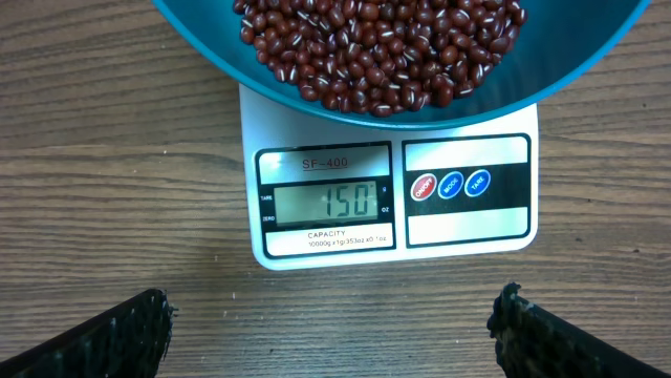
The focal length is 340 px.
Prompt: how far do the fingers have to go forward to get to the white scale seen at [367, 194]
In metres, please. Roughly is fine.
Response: 0.09 metres forward.

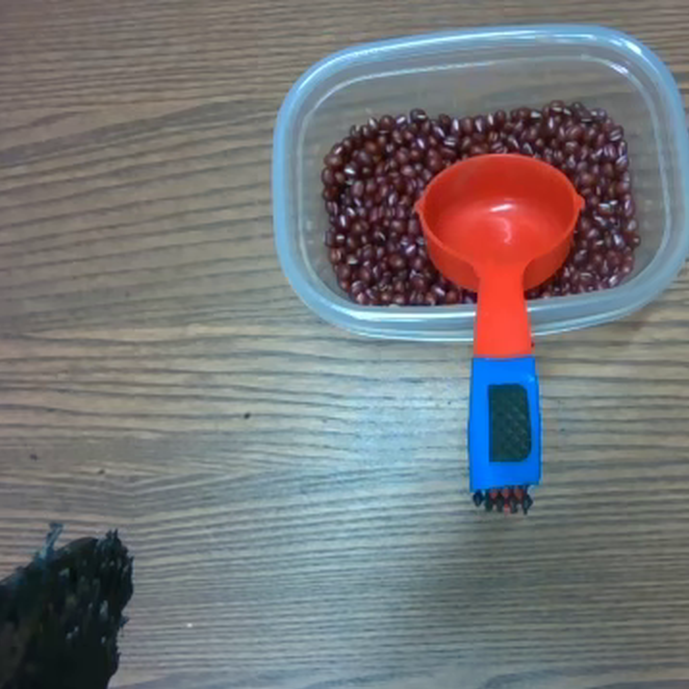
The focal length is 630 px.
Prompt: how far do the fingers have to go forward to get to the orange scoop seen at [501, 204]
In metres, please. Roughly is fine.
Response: 0.21 metres forward.

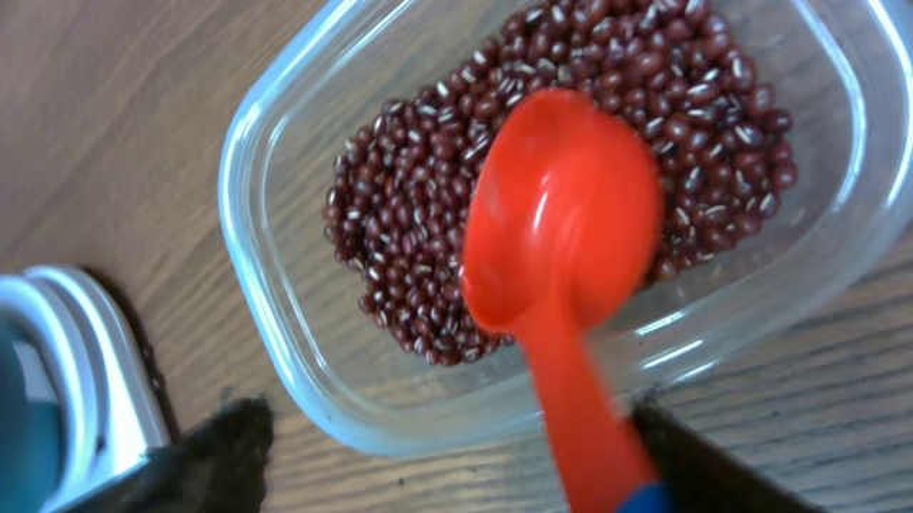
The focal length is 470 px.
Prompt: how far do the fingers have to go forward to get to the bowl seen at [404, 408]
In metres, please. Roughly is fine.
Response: 0.09 metres forward.

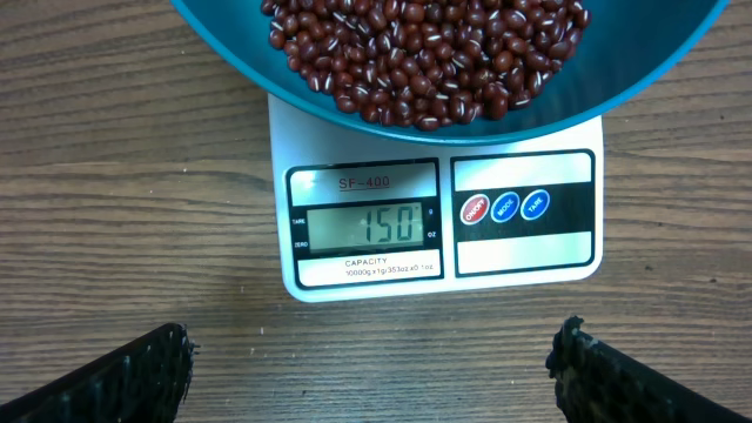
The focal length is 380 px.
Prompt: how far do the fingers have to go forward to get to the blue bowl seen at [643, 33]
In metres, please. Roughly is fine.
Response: 0.05 metres forward.

